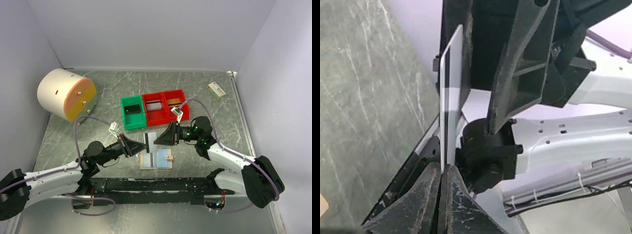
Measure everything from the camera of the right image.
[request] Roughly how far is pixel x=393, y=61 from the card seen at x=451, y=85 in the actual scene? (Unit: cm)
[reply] 44.5 cm.
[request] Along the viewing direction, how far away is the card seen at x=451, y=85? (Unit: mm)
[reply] 171 mm.
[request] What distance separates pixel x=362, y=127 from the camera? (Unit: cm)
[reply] 43.4 cm.
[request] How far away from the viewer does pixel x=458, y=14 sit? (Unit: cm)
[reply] 19.2 cm.
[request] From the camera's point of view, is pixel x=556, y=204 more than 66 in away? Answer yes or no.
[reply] No.
